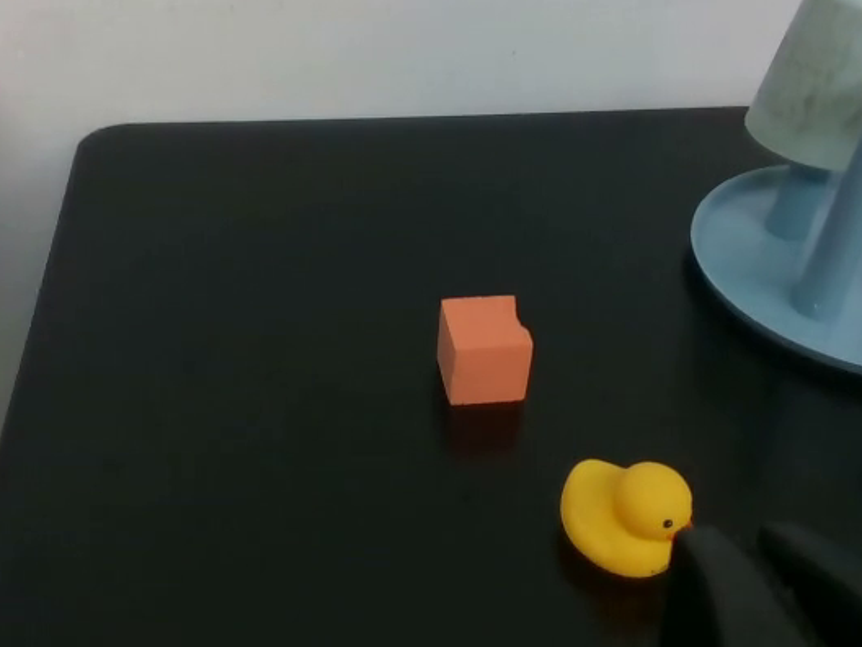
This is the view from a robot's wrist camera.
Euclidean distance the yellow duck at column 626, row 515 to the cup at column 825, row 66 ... 0.280 m
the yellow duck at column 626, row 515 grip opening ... 0.052 m
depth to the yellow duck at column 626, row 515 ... 0.409 m
